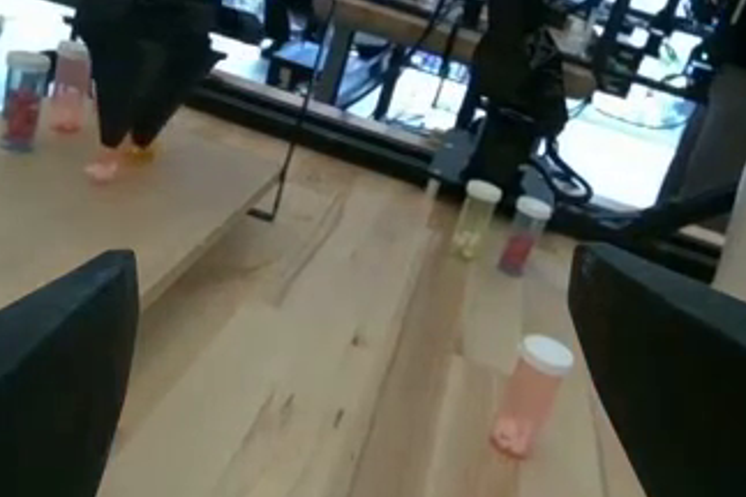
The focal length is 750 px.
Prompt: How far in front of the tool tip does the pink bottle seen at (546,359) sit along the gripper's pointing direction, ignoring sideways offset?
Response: 226mm

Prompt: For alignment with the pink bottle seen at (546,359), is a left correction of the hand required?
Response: no

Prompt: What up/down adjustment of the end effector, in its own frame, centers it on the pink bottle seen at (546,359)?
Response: 175mm down

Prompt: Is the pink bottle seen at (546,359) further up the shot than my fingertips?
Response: no

